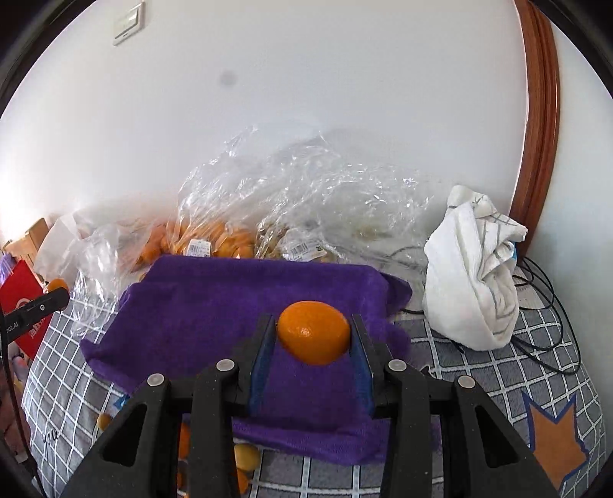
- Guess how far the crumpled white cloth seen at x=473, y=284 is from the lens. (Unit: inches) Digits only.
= 8.0
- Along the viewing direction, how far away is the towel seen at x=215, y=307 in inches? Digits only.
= 11.4
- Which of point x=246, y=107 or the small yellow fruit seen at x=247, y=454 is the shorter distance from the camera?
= small yellow fruit seen at x=247, y=454
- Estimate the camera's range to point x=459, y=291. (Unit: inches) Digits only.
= 8.4
